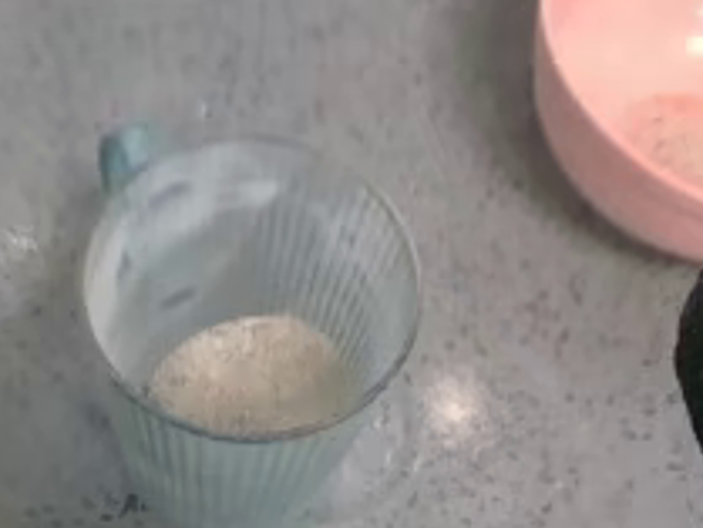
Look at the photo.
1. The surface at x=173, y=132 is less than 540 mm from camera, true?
yep
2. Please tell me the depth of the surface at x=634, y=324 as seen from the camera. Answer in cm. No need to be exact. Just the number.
40
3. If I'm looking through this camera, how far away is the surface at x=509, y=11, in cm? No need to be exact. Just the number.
46
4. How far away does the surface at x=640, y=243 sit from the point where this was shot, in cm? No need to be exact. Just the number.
41
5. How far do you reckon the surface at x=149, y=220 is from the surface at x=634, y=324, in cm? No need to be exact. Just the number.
19
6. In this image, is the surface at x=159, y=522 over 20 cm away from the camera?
yep
